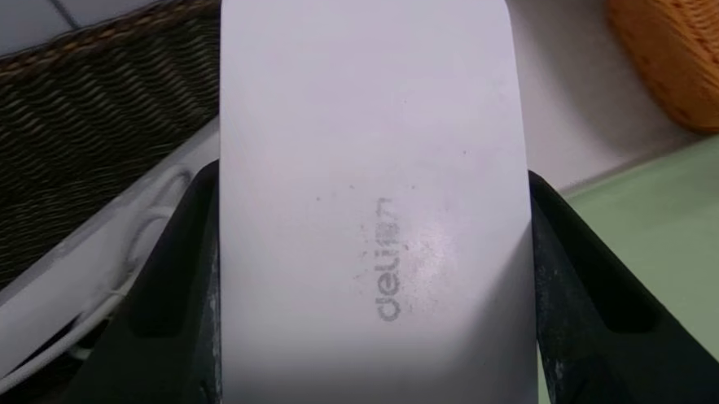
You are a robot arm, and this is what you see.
[INFO] estimated depth of pixel [712, 150]: 37.5 cm.
[INFO] estimated depth of pixel [597, 55]: 40.7 cm.
[INFO] estimated depth of pixel [114, 219]: 29.0 cm.
[INFO] estimated depth of pixel [278, 249]: 10.4 cm.
[INFO] estimated depth of pixel [312, 260]: 10.5 cm.
[INFO] estimated depth of pixel [699, 230]: 35.9 cm.
